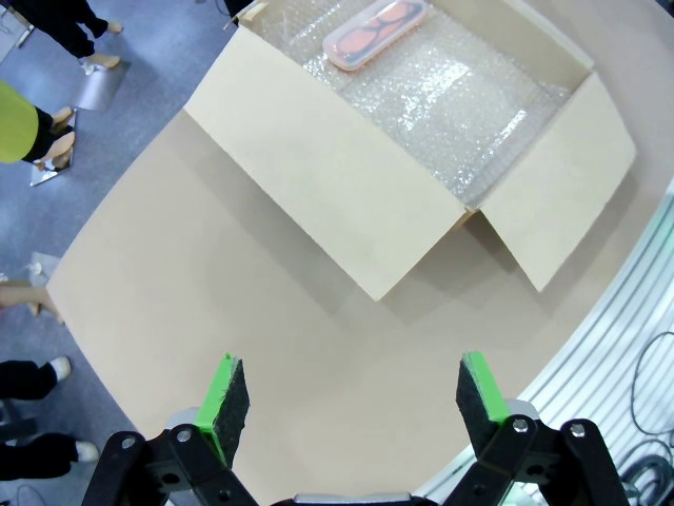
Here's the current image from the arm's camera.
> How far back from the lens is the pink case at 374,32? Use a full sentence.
The pink case at 374,32 appears at a camera distance of 17.7 in.
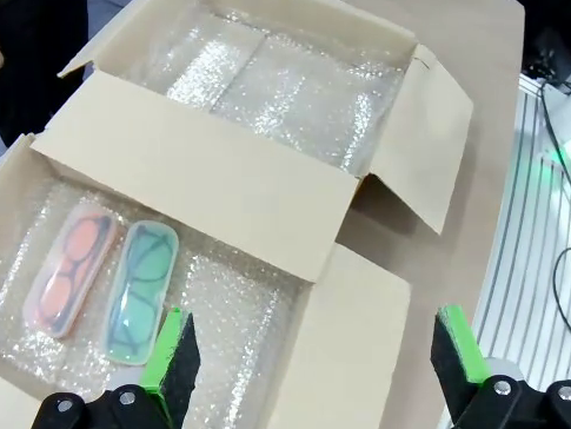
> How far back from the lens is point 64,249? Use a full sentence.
Point 64,249 appears at a camera distance of 18.7 in.
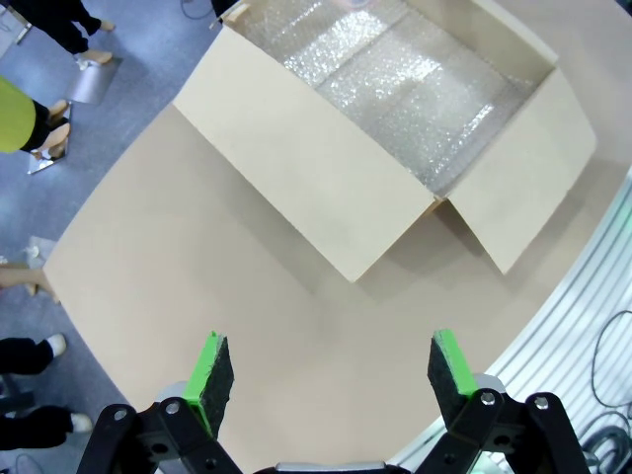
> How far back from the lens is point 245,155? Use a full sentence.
Point 245,155 appears at a camera distance of 15.9 in.
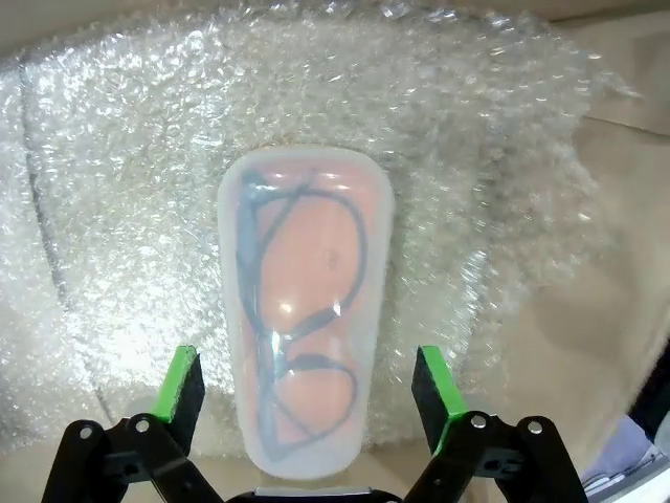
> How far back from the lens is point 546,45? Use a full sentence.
Point 546,45 appears at a camera distance of 4.1 in.
